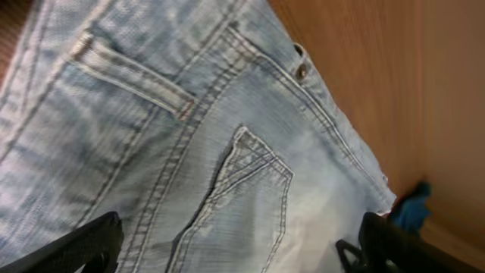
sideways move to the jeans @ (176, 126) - Left 4.5 cm.
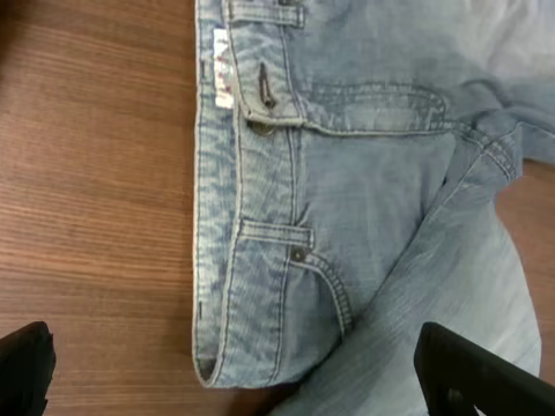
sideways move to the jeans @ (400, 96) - Right 11.6 cm.
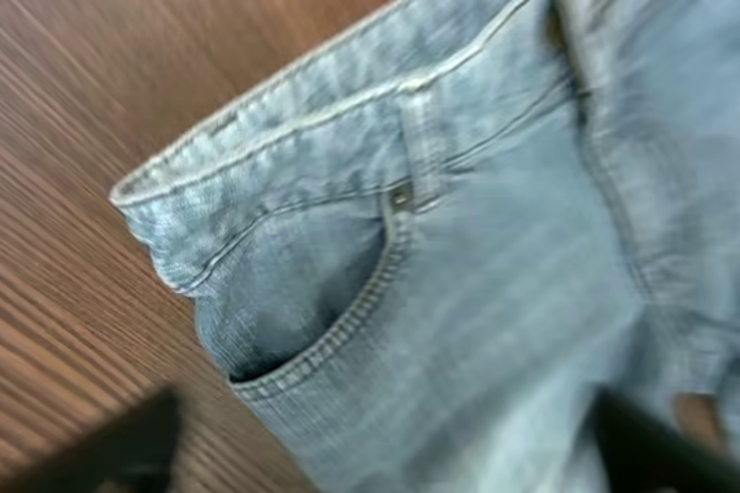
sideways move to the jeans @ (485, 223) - Right 4.3 cm.
